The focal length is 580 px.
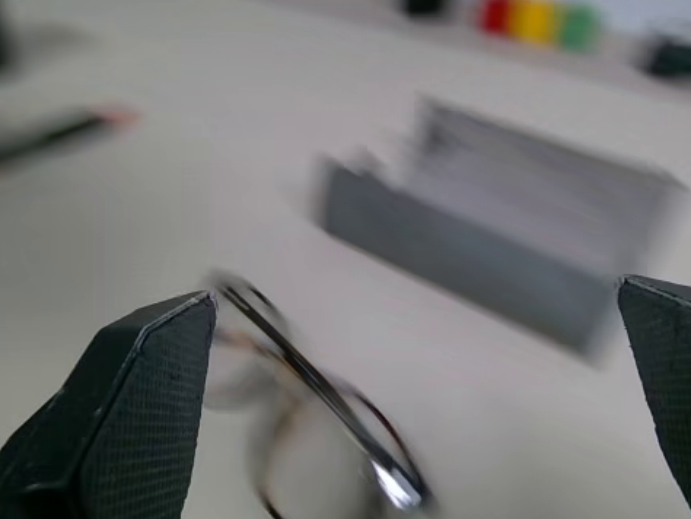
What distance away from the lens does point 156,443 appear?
2.90 inches

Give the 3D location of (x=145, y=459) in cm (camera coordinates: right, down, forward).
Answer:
(-2.4, 2.5, 7.0)

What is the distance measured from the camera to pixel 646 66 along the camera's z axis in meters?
0.558

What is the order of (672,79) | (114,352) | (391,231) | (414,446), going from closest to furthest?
(114,352) < (414,446) < (391,231) < (672,79)

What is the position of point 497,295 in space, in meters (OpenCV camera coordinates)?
(0.069, 0.016, 0.258)

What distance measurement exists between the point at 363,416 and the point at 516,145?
7.26 inches

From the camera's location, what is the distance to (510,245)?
0.244 metres

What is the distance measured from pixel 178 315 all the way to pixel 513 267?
188 mm

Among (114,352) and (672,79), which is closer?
(114,352)

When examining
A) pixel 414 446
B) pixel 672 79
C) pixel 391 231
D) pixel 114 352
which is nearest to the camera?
pixel 114 352

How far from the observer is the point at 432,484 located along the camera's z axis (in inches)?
7.21

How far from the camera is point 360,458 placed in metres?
0.195

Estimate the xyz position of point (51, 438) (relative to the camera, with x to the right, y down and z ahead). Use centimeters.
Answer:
(-3.1, 1.9, 6.1)

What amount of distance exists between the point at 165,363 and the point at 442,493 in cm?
13.0

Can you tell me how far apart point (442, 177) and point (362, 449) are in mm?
206

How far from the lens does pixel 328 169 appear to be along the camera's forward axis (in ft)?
0.945

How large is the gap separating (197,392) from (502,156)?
27.3cm

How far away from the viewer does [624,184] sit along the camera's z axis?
29.2cm

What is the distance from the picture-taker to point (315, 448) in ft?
0.655

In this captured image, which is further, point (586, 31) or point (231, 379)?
point (586, 31)

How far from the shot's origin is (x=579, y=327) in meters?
0.237

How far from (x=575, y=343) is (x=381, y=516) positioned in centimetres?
11.8
